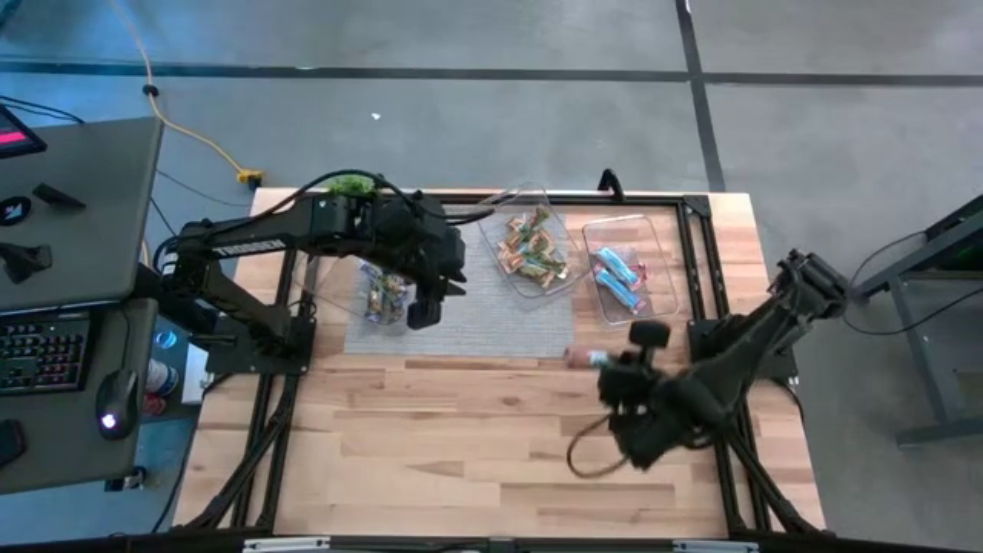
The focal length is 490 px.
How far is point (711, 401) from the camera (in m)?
0.596
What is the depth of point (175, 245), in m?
0.684
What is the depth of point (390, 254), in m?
0.660
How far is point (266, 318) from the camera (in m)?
0.880
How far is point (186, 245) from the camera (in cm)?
61.6
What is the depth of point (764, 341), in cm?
61.2
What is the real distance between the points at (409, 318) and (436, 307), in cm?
4.5
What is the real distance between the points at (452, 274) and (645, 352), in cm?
32.7
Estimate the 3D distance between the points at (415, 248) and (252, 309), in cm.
34.9
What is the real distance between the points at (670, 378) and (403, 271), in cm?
41.5
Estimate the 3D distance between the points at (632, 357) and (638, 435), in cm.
13.8
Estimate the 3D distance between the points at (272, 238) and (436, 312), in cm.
23.2
